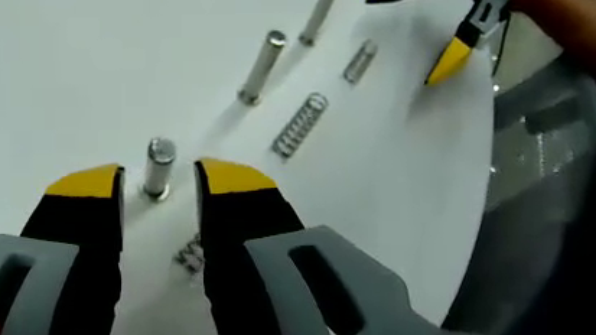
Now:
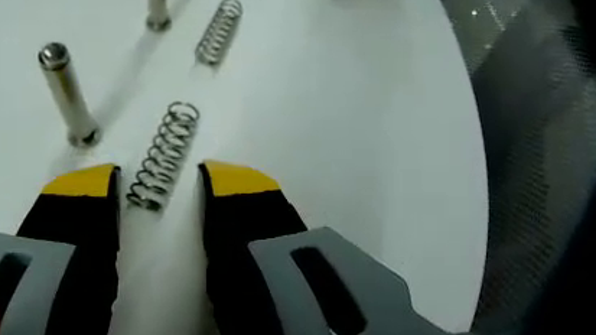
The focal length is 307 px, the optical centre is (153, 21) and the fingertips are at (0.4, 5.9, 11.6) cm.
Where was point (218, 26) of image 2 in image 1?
[300, 122]
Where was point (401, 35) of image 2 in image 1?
[449, 168]
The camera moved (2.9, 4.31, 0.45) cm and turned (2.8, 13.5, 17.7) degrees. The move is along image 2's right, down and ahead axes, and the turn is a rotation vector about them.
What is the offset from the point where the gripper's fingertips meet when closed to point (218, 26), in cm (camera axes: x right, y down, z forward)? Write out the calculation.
In image 1: (300, 122)
Lens distortion: too large to triangulate
Depth ≈ 18.7 cm
Right of the camera = (x - centre x) * depth / focal length = (218 - 153) * 18.7 / 307 = 4.0 cm
Down from the camera = (y - centre y) * depth / focal length = (26 - 21) * 18.7 / 307 = 0.3 cm
Offset = (right, down, depth) - fingertips = (4.0, 0.3, 18.7) - (0.4, 5.9, 11.6) = (3.6, -5.6, 7.1) cm
Would the fingertips close on that exact spot? no
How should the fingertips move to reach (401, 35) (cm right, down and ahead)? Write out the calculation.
In image 1: (449, 168)
Lens distortion: too large to triangulate
Depth ≈ 18.2 cm
Right of the camera ≈ 19.5 cm
Down from the camera ≈ 1.1 cm
Offset = (right, down, depth) - fingertips = (19.5, 1.1, 18.2) - (0.4, 5.9, 11.6) = (19.1, -4.8, 6.6) cm
Would the fingertips close on that exact spot? no
